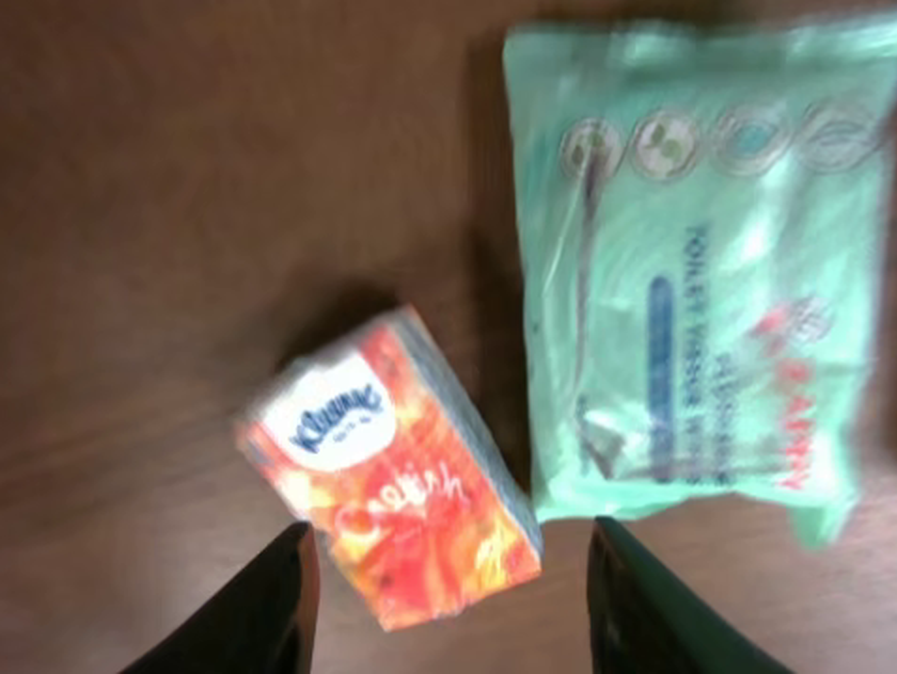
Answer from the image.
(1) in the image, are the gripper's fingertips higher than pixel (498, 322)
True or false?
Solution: False
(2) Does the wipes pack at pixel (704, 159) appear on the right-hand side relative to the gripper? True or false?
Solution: True
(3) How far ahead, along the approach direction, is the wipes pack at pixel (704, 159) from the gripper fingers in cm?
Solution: 5.8 cm
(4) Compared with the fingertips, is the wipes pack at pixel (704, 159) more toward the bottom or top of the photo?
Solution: Top
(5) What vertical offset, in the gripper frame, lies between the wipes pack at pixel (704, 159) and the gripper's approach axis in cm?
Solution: Up 5.0 cm
